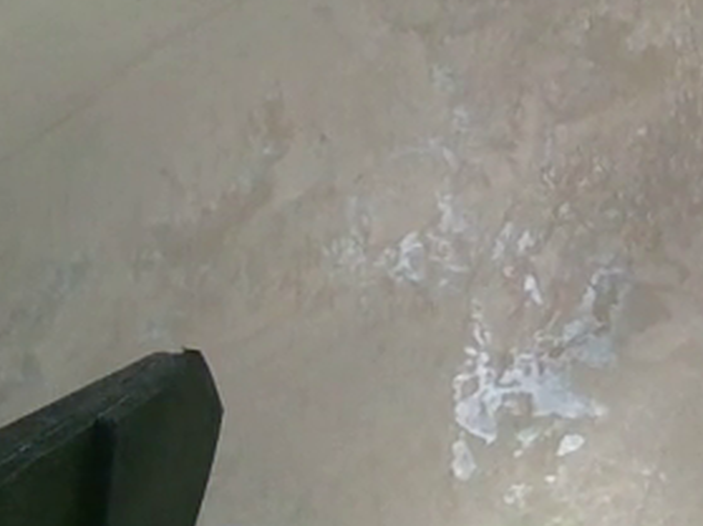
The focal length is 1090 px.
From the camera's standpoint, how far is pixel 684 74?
30.4 centimetres

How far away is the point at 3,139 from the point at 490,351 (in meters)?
0.180

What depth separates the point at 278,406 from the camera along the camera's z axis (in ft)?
1.138

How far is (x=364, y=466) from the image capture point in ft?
1.102

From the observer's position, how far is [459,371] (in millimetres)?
326

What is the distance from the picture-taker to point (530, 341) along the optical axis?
0.318 meters

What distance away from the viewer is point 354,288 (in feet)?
1.113

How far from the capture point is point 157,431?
0.138 meters

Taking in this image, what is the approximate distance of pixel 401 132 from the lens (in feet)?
1.101

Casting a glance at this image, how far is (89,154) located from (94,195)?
13 millimetres

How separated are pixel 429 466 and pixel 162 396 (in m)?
0.201

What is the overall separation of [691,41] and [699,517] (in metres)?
0.138

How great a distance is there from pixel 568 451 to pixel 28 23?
0.748 ft

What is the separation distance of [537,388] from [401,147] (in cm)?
8.4

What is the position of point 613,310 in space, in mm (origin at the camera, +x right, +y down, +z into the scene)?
(76, 14, 309)

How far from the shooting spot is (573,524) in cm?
31.2

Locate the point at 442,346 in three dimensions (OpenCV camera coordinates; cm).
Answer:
(2.8, 2.5, 32.8)

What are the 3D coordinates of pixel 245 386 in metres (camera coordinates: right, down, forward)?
(-0.030, 0.038, 0.351)
